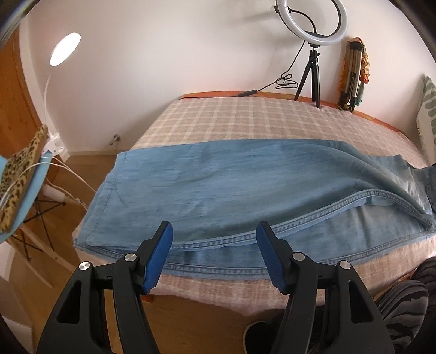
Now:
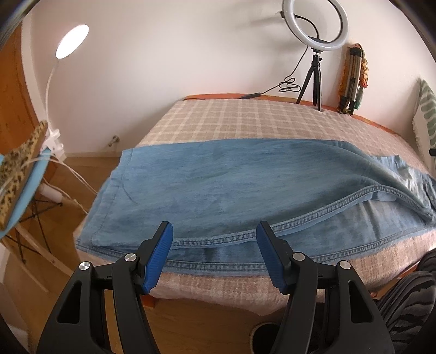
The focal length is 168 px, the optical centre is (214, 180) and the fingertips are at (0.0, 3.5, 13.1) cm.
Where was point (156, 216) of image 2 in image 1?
[143, 219]
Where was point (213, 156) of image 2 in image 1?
[201, 158]
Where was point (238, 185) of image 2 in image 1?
[220, 189]
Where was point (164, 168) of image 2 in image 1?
[154, 171]
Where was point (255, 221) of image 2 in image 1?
[234, 227]
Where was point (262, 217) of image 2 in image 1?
[242, 222]
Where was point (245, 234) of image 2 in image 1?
[226, 239]
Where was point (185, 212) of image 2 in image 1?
[168, 215]
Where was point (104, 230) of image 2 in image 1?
[97, 232]
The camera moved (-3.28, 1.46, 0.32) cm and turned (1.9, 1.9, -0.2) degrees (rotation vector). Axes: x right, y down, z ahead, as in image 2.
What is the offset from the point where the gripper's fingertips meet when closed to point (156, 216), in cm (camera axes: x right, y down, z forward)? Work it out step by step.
Match in image 1: (143, 219)
Lens distortion: too large to triangulate
Depth by eye ≈ 22.0 cm
Right of the camera ≈ -8.0 cm
Down from the camera ≈ 4.9 cm
From the fingertips = (right, down, depth) - fingertips = (-8.0, 4.9, 22.0) - (0.0, 3.5, 13.1) = (-8.0, 1.4, 8.9) cm
Between the fingers? no
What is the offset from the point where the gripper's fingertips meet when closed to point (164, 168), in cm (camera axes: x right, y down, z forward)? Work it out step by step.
Match in image 1: (154, 171)
Lens distortion: too large to triangulate
Depth by eye ≈ 29.1 cm
Right of the camera ≈ -8.9 cm
Down from the camera ≈ -2.2 cm
From the fingertips = (right, down, depth) - fingertips = (-8.9, -2.2, 29.1) - (0.0, 3.5, 13.1) = (-8.9, -5.7, 16.0) cm
Between the fingers? no
